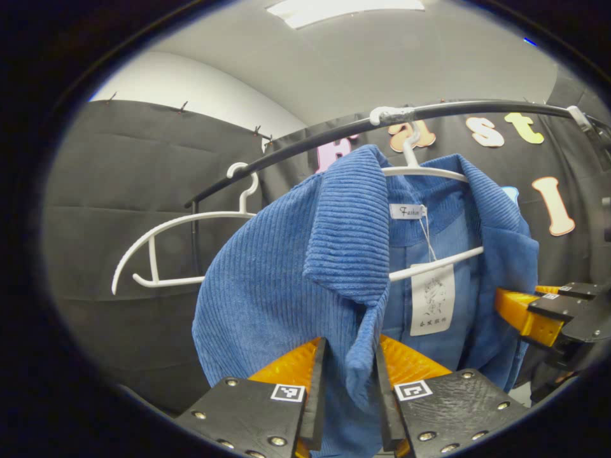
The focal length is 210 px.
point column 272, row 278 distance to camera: 5.0 inches
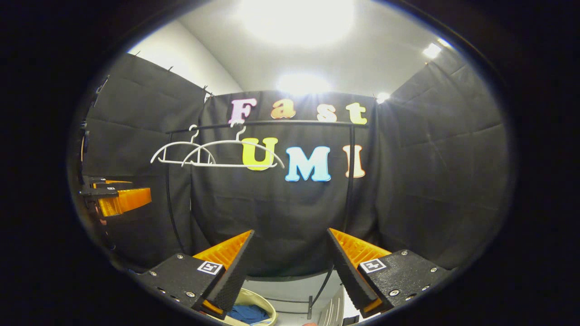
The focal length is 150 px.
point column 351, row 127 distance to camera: 17.0 inches
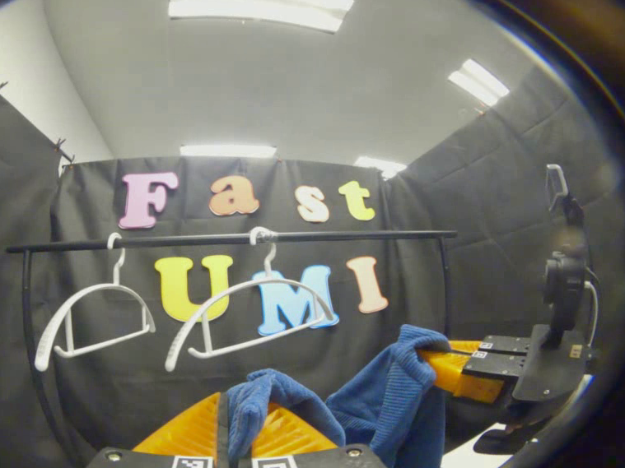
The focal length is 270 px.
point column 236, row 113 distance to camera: 91.6 inches
